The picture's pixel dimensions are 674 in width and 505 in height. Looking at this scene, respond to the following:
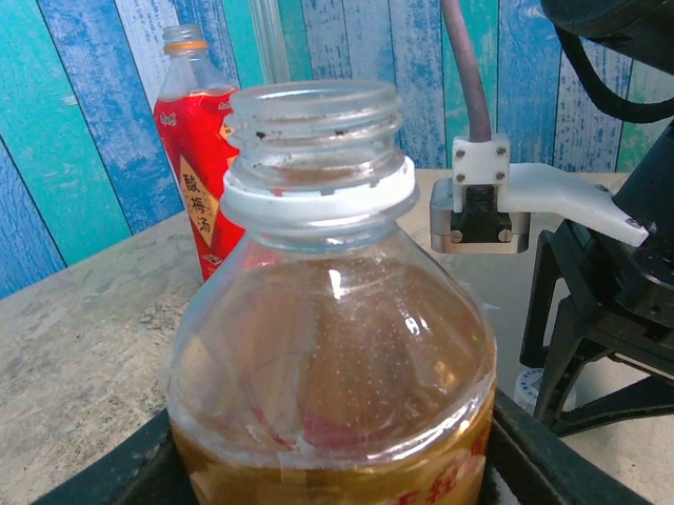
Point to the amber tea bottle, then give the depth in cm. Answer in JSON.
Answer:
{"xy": [331, 347], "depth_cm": 6.3}

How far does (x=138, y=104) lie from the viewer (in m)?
0.565

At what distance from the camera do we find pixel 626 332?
14.4 cm

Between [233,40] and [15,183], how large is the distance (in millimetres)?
414

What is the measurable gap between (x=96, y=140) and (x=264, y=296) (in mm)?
564

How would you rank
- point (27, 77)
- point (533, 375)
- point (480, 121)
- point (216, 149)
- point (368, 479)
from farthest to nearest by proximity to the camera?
point (27, 77)
point (216, 149)
point (533, 375)
point (480, 121)
point (368, 479)

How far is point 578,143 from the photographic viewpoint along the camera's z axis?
584mm

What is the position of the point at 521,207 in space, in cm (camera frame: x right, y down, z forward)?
(6.9, -1.7, 15.5)

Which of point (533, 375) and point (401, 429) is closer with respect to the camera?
point (401, 429)

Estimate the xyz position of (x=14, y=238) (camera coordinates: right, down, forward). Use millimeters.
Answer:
(-363, -17, 455)

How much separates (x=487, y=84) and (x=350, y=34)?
242 millimetres

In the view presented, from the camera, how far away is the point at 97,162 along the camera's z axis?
0.525 meters

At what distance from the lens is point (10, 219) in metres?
0.450

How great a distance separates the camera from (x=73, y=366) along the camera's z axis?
313 millimetres

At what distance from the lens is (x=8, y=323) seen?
15.16 inches

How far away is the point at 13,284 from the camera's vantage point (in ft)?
1.500

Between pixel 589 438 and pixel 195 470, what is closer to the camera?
pixel 195 470

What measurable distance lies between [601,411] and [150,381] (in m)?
0.272
